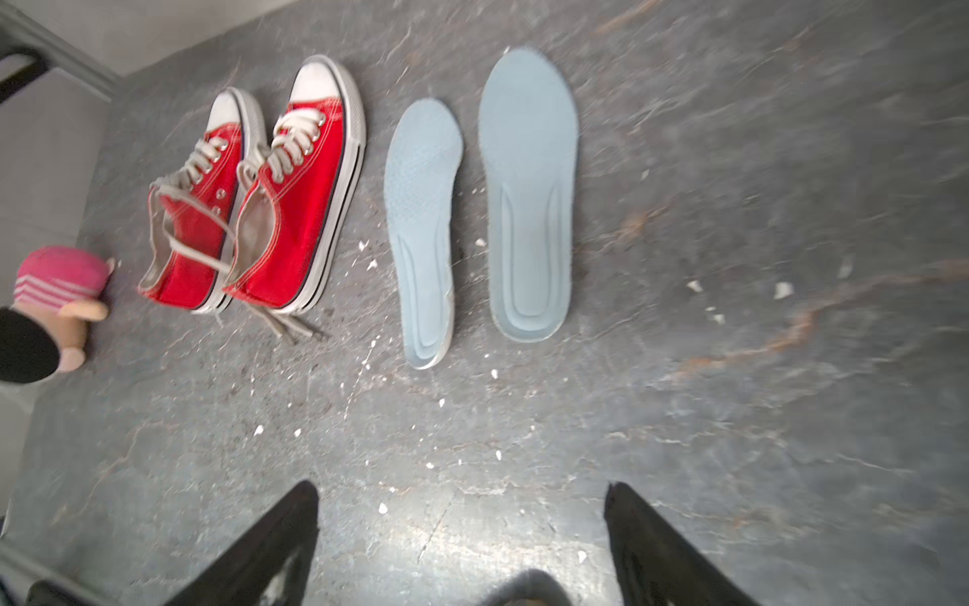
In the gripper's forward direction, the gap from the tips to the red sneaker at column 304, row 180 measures 27.0 centimetres.
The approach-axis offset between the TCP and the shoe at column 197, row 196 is 32.4 centimetres.
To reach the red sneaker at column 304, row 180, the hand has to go left.
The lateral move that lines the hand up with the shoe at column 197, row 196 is 30.5 centimetres to the left.
